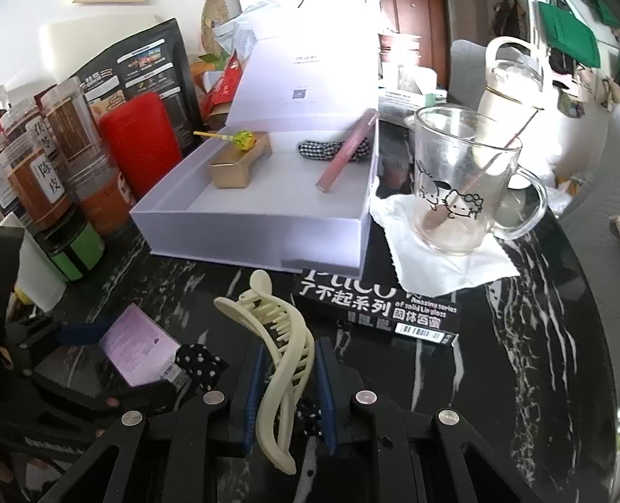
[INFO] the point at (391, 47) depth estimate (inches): 15.3
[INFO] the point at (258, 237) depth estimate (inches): 8.1
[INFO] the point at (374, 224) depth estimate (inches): 10.0
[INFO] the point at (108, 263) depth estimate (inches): 10.5
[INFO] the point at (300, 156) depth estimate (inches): 14.6
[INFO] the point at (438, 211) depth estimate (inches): 7.5
